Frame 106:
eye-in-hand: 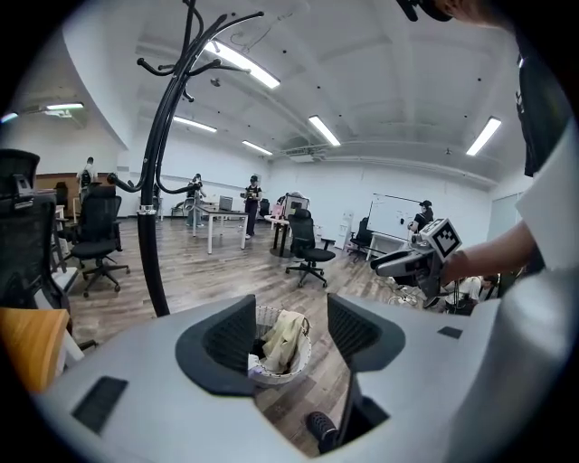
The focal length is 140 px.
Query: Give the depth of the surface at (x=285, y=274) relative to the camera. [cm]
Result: Around 205 cm
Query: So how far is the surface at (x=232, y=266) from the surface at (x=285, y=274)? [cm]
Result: Around 81 cm
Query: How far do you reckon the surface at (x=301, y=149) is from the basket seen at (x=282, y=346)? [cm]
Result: Around 509 cm
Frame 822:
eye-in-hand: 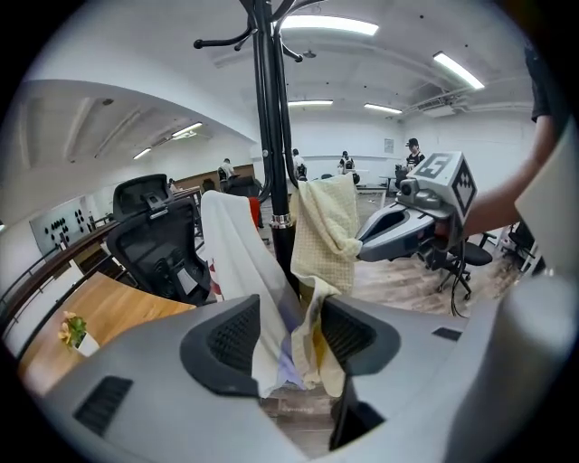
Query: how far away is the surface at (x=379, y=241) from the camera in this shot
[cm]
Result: Around 15 cm
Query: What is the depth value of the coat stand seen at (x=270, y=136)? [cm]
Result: Around 19 cm
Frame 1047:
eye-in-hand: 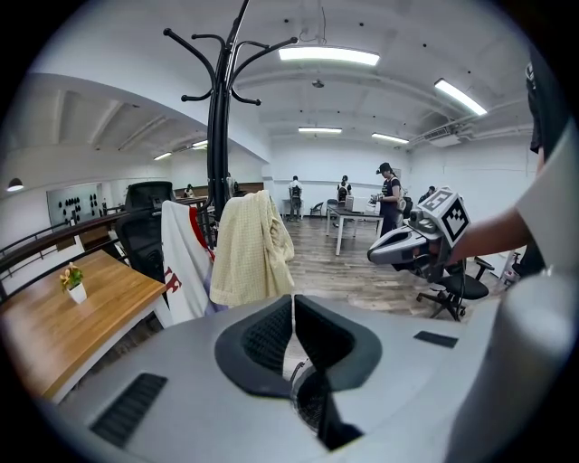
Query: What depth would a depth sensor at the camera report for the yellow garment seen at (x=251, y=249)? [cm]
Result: Around 28 cm
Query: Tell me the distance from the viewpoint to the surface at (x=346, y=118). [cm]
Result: Around 312 cm
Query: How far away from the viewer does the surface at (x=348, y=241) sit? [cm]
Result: Around 289 cm
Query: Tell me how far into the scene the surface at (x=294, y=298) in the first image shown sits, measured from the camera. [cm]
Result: Around 150 cm
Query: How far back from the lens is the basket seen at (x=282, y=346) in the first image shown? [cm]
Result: Around 65 cm
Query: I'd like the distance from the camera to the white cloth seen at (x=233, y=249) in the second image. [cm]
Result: Around 15 cm
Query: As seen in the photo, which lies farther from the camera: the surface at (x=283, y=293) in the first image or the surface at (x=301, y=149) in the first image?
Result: The surface at (x=301, y=149) in the first image
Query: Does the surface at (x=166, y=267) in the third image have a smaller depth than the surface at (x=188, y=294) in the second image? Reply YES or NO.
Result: YES
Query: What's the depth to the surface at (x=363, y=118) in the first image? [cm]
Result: Around 258 cm
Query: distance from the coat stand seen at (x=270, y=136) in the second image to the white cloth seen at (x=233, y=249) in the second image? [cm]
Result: Around 18 cm
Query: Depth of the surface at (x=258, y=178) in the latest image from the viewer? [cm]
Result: Around 511 cm
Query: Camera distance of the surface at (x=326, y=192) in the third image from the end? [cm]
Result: Around 452 cm
